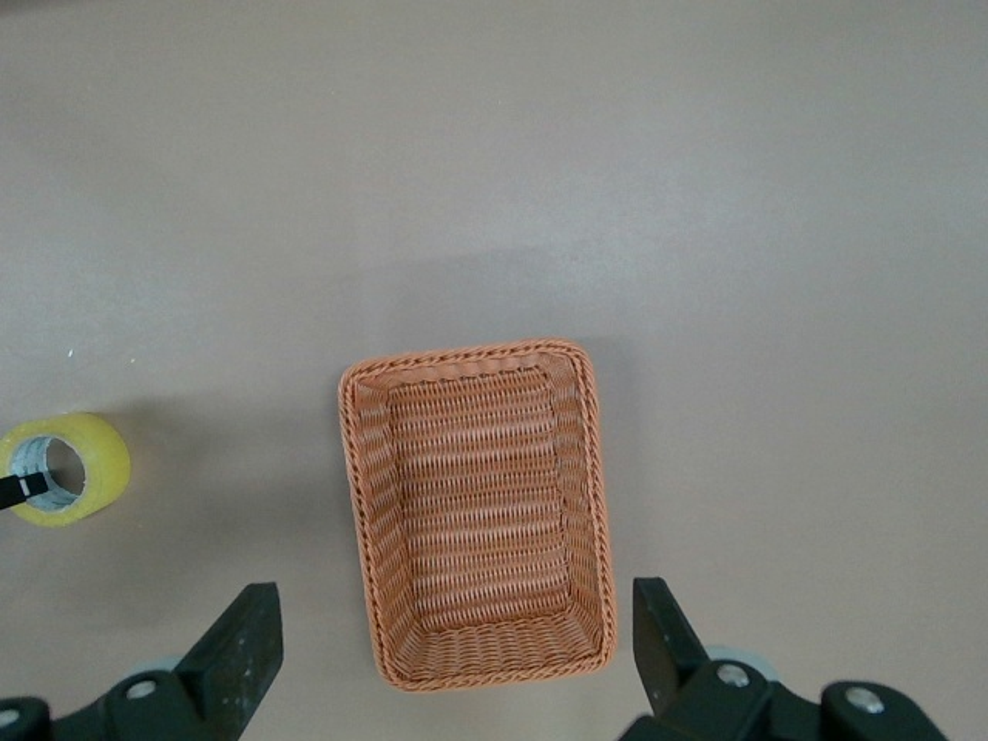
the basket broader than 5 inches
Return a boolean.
true
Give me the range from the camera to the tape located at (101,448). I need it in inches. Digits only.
23.8
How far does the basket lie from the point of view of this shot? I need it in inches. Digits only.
24.4
